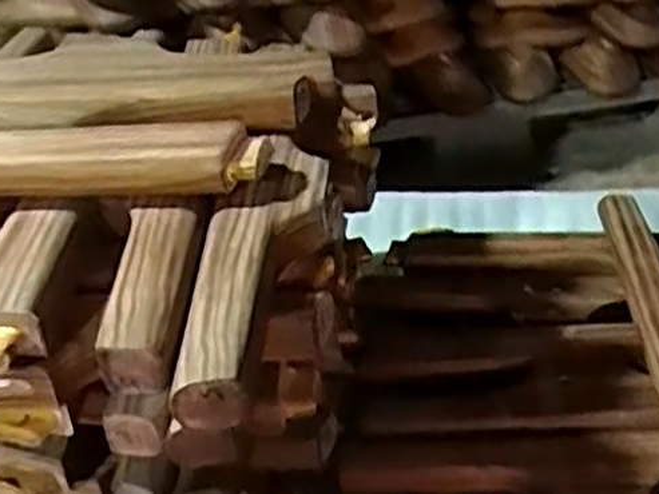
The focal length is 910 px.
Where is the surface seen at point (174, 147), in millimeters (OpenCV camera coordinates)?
(-119, -77, 701)

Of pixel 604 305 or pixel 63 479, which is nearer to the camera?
pixel 63 479

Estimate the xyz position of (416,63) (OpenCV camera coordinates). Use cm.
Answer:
(17.0, -36.1, 177.3)

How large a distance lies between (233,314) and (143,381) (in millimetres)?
69

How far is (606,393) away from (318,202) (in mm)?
391

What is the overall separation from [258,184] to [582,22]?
4.186ft

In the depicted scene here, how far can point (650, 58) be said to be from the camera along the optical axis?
5.721 feet

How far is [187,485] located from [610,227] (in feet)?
2.07

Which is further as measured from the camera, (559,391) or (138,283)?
(559,391)

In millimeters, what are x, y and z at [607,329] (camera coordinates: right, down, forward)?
(300, 89, 970)

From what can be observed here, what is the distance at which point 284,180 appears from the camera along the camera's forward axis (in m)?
0.71

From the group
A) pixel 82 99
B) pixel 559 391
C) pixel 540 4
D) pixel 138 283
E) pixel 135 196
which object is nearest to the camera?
pixel 138 283

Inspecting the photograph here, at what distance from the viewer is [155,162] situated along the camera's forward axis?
0.68m

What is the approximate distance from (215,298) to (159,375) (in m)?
0.06

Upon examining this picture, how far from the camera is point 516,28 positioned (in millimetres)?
1807

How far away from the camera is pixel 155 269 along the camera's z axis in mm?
635

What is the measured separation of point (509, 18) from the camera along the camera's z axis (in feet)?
5.86

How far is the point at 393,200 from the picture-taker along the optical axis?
1305mm

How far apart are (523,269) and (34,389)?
2.062 ft

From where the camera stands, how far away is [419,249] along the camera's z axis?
118.2cm

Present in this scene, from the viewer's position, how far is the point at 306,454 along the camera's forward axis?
76.4cm

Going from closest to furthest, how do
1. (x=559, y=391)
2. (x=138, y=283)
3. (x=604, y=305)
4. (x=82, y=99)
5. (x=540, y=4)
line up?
(x=138, y=283) → (x=82, y=99) → (x=559, y=391) → (x=604, y=305) → (x=540, y=4)

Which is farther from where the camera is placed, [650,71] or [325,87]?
[650,71]
